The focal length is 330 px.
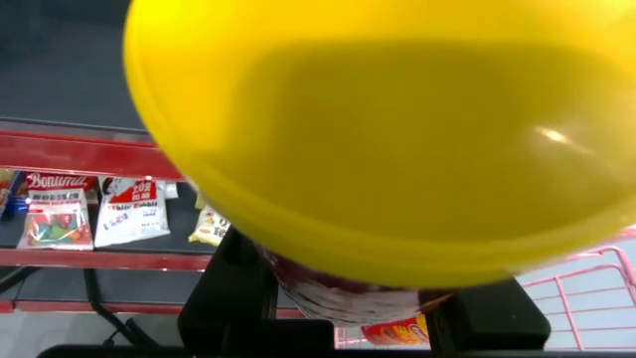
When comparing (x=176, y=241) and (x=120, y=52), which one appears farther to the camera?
(x=176, y=241)

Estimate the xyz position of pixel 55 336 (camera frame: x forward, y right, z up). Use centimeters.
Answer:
(94.7, -76.8, -45.1)

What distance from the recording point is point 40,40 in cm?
32.8

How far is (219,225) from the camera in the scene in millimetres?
665

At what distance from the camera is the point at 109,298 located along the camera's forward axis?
3.084 ft

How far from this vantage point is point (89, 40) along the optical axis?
0.339 metres

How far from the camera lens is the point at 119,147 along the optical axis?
289 millimetres

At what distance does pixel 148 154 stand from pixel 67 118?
0.248 ft

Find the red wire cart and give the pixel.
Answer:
(596,297)

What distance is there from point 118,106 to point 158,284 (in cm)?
82.7

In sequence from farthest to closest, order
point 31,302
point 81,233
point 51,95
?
point 31,302, point 81,233, point 51,95

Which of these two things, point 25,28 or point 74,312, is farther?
point 74,312

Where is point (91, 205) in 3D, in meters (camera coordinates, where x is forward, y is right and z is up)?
(0.647, -0.454, -0.049)

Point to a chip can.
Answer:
[378,129]

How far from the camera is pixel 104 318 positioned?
940mm

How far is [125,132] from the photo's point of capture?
289 mm

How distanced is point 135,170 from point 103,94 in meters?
0.078

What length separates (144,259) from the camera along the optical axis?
0.650 m

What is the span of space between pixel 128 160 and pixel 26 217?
50.7 cm
